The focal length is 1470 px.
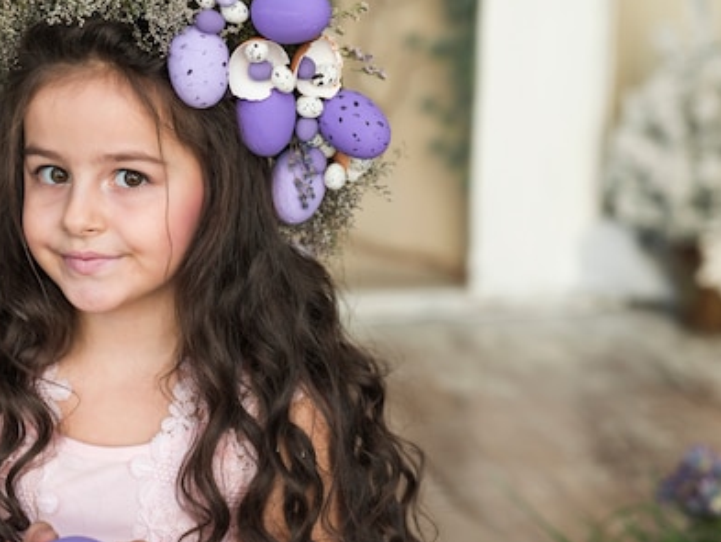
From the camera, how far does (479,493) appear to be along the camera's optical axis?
318cm

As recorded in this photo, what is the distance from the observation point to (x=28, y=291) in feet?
5.45

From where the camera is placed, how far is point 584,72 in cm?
488

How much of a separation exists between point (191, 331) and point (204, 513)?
0.20 m

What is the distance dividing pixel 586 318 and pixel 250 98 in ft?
11.2

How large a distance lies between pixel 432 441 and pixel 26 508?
1.96 metres

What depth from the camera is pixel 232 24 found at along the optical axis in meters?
1.53

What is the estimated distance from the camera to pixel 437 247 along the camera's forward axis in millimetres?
4900

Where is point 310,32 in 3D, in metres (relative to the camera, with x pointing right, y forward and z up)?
(-0.05, 1.51, 0.24)

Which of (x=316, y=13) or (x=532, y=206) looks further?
(x=532, y=206)

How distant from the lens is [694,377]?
413 centimetres

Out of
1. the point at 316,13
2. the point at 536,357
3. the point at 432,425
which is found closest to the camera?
the point at 316,13

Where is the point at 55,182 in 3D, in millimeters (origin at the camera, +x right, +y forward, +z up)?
(-319, 1541, 92)

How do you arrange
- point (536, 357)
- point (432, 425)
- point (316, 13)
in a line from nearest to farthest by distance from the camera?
point (316, 13), point (432, 425), point (536, 357)

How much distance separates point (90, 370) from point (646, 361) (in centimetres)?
288

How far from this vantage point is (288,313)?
164 centimetres

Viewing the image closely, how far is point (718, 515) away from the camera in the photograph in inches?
104

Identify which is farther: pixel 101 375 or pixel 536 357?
pixel 536 357

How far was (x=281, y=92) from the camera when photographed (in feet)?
5.02

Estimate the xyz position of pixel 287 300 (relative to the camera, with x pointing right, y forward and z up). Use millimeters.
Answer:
(-82, 1638, -33)

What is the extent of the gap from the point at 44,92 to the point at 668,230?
11.1ft

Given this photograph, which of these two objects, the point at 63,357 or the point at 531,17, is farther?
the point at 531,17

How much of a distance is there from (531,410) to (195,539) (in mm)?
2271
